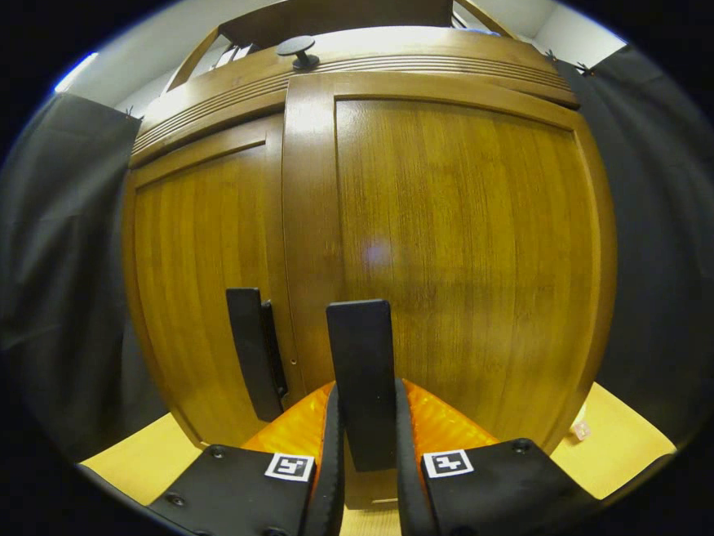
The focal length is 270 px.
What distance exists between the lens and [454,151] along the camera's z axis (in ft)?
0.50

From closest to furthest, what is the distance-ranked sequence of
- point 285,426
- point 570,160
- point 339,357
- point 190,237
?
point 285,426 < point 339,357 < point 570,160 < point 190,237

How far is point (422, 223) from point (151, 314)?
0.32 m

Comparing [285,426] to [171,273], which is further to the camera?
[171,273]

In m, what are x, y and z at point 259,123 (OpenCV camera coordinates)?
(-0.095, -0.159, 0.206)

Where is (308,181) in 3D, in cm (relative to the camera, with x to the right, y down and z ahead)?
(-3.0, -6.1, 15.4)

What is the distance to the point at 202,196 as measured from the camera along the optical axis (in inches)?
8.67

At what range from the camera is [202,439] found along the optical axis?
0.942 feet

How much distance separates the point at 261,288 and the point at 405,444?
18.4cm

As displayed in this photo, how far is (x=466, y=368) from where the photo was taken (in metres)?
0.17

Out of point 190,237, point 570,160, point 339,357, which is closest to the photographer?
point 339,357

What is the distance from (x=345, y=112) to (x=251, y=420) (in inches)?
14.27

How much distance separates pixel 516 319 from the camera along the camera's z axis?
165mm

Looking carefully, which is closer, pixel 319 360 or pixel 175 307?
pixel 319 360

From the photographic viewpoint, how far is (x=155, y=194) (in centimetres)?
23.0

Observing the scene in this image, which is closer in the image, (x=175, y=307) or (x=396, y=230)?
(x=396, y=230)

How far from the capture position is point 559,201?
0.506ft

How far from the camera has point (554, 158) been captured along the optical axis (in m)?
0.15

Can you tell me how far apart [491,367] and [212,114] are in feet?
1.26

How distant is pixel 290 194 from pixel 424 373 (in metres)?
0.17

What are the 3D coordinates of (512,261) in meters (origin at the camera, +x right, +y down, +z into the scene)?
(0.108, -0.006, 0.161)

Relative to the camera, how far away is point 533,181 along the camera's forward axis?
0.504ft

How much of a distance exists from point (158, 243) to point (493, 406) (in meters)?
0.39
